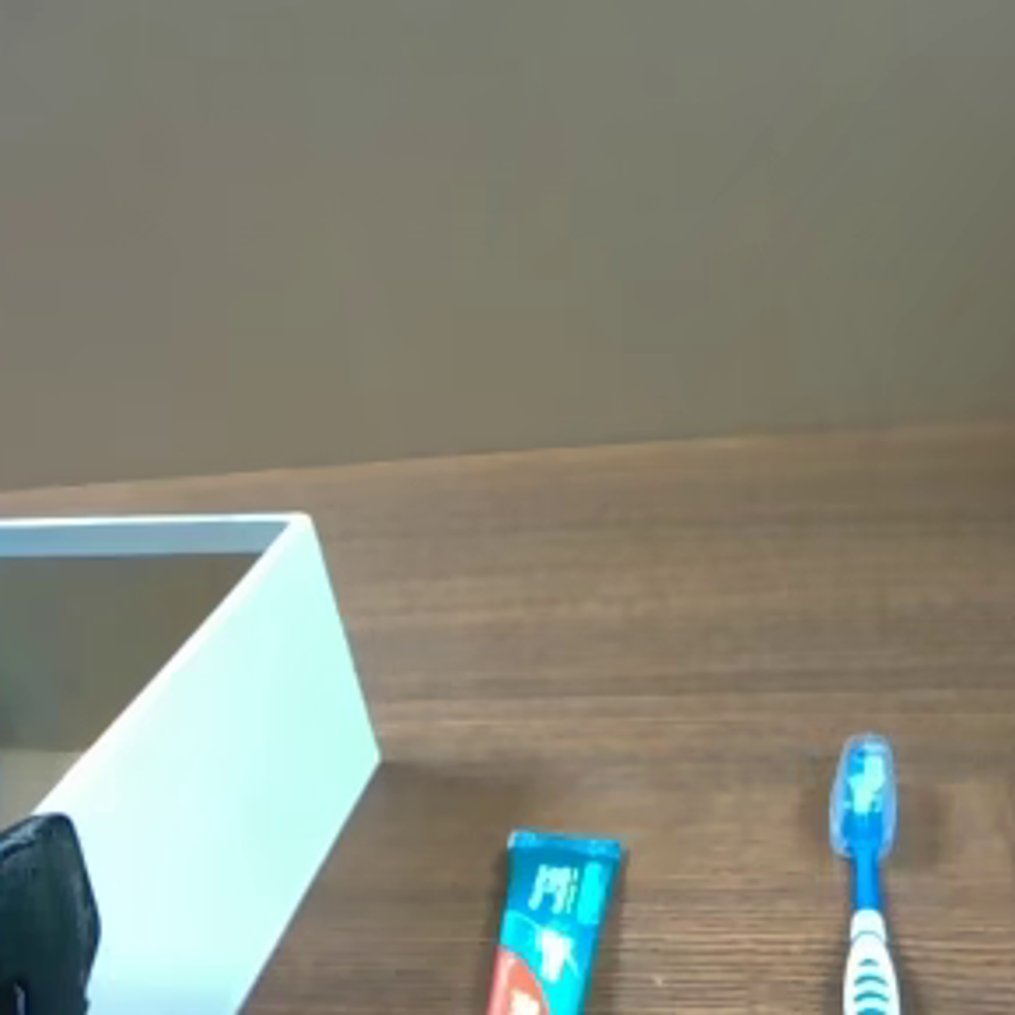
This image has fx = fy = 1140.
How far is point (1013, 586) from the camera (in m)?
0.46
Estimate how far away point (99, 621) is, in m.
0.38
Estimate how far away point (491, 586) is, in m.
0.51
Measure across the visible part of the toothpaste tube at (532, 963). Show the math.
Actual size: about 2.4 cm
Opposite edges: (499, 959), (589, 972)
Apparent size = sqrt((589 - 499)^2 + (972 - 959)^2) = 91 px
